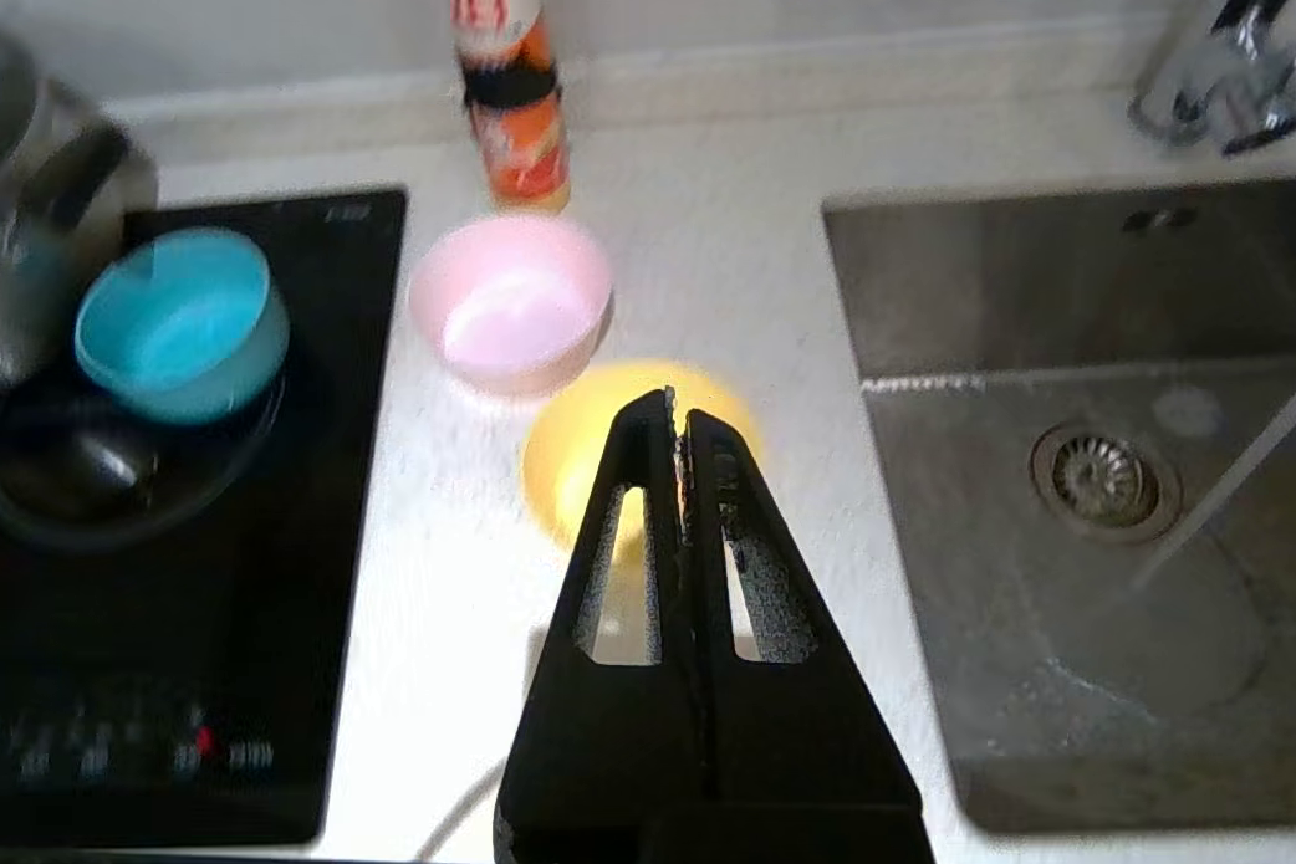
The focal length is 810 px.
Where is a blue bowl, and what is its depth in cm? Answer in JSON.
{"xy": [179, 326], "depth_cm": 50.5}
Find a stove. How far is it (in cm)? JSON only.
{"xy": [105, 598], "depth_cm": 42.7}
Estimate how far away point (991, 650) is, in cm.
59.1
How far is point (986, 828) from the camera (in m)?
0.353
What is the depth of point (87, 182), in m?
0.464
